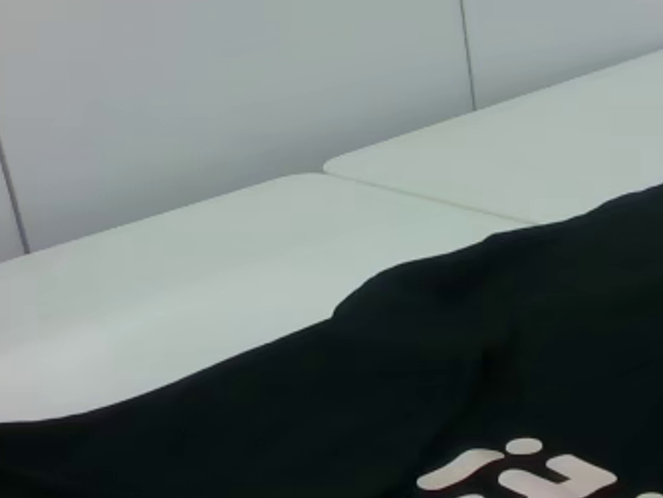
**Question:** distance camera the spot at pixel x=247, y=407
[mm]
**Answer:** The spot at pixel x=247, y=407 sits about 519 mm away.

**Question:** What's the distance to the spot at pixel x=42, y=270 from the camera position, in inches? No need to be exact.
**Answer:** 31 in from the camera.

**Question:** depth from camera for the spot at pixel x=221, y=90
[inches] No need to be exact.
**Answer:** Maybe 37 in.

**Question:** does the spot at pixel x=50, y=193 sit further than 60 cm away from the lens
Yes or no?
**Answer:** yes

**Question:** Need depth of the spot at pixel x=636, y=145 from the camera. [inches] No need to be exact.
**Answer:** That's 33 in.

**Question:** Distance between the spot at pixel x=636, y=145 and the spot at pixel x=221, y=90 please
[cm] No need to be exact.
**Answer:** Around 32 cm, point to point.

